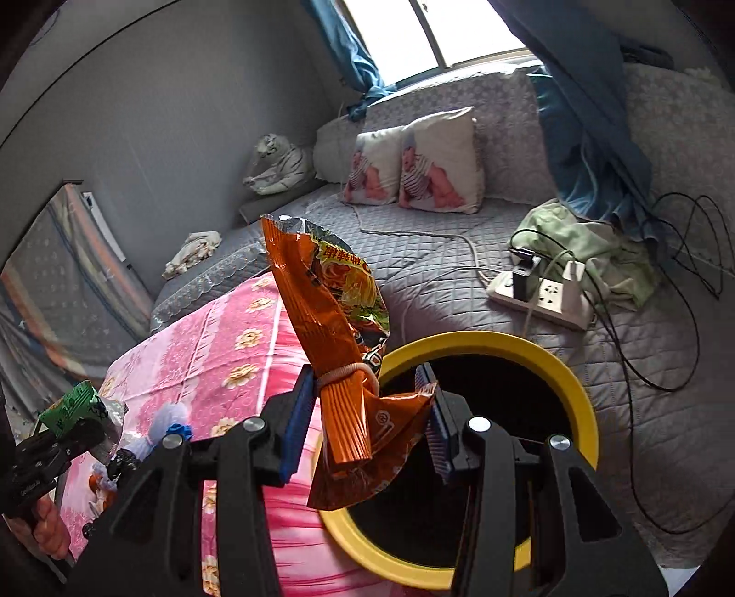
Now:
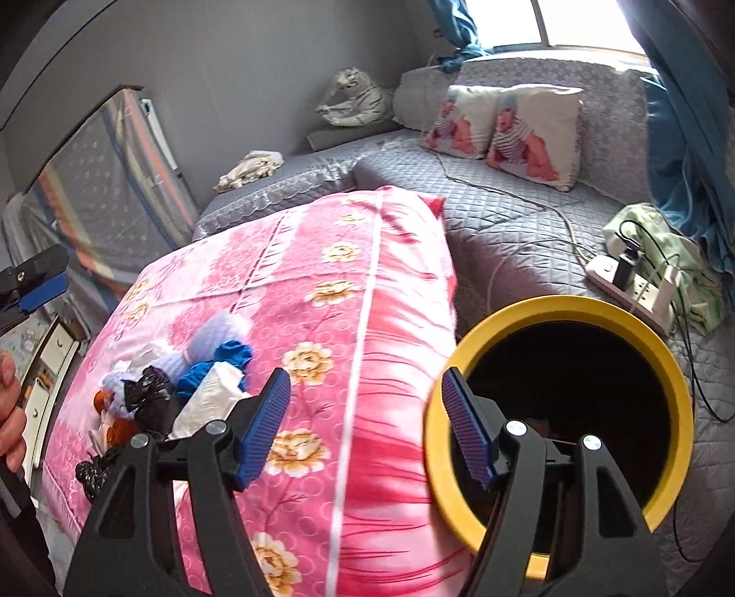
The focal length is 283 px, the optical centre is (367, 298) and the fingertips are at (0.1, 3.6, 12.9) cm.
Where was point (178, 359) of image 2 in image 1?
[143, 442]
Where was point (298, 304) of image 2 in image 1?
[219, 388]
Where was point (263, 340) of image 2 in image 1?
[199, 420]
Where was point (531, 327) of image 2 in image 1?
[417, 367]
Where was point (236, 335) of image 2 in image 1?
[178, 420]
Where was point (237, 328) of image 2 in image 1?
[179, 414]
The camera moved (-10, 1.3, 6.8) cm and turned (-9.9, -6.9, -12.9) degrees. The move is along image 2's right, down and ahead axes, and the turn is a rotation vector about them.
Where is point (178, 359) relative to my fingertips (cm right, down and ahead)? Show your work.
Match in image 1: (143, 442)
Lens distortion: too large to triangulate
Estimated depth ≈ 25.2 cm
Right of the camera ≈ -20.5 cm
Down from the camera ≈ 6.6 cm
From the fingertips = (right, down, depth) − fingertips = (-20.5, 6.6, 25.2) − (0.1, 3.6, 12.9) = (-20.6, 3.0, 12.3) cm
Would closing now pinch that exact spot? no
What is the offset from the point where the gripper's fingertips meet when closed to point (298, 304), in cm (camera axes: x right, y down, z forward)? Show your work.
Match in image 1: (219, 388)
Lens distortion: too large to triangulate
Estimated depth ≈ 29.9 cm
Right of the camera = (x − centre x) × depth / focal length = (298 − 367) × 29.9 / 283 = -7.3 cm
Down from the camera = (y − centre y) × depth / focal length = (304 − 298) × 29.9 / 283 = 0.6 cm
From the fingertips = (right, down, depth) − fingertips = (-7.3, 0.6, 29.9) − (0.1, 3.6, 12.9) = (-7.4, -3.0, 17.0) cm
Would closing now pinch that exact spot? no
